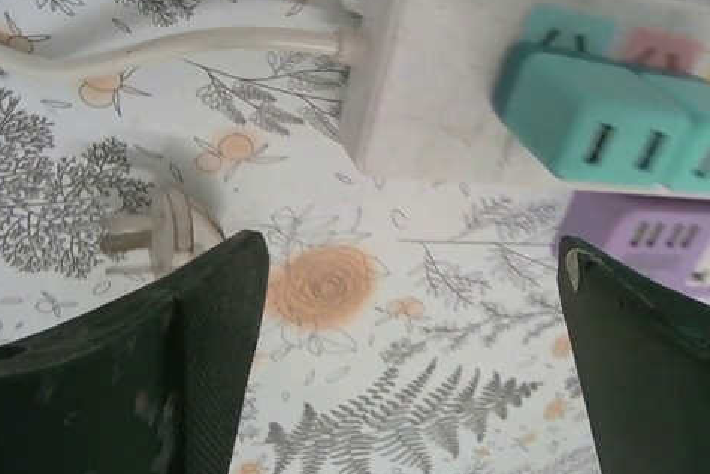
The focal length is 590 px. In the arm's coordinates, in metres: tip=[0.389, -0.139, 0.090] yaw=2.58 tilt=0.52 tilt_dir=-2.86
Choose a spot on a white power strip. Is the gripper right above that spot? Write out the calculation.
White power strip: at (435, 66)
Where the gripper would land: (356, 159)
Offset right in the picture ≈ 0.026 m
Offset up in the picture ≈ 0.030 m
Picture right, in the arm's axes = (cos(yaw), sin(yaw)) = (cos(2.58), sin(2.58)) = (-0.846, 0.533)
Picture up, in the arm's axes = (-sin(yaw), cos(yaw)) = (-0.533, -0.846)
Move = offset right × picture right + offset up × picture up = 0.026 × (-0.846, 0.533) + 0.030 × (-0.533, -0.846) = (-0.038, -0.012) m
Goal = tip + move = (0.389, -0.139) + (-0.038, -0.012) = (0.351, -0.151) m
Distance to move = √((-0.038)² + (-0.012)²) = 0.040 m
Lined up (within 0.02 m)? 0.040 ≥ 0.02, so no
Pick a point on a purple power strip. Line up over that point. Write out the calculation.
Purple power strip: at (695, 245)
Where the gripper would land: (356, 159)
Offset right in the picture ≈ 0.161 m
Offset up in the picture ≈ -0.074 m
Picture right, in the arm's axes = (cos(yaw), sin(yaw)) = (cos(2.58), sin(2.58)) = (-0.846, 0.533)
Picture up, in the arm's axes = (-sin(yaw), cos(yaw)) = (-0.533, -0.846)
Move = offset right × picture right + offset up × picture up = 0.161 × (-0.846, 0.533) + (-0.074) × (-0.533, -0.846) = (-0.097, 0.148) m
Goal = tip + move = (0.389, -0.139) + (-0.097, 0.148) = (0.292, 0.009) m
Distance to move = √((-0.097)² + 0.148²) = 0.177 m
Already lined up (within 0.02 m)? 0.177 ≥ 0.02, so no
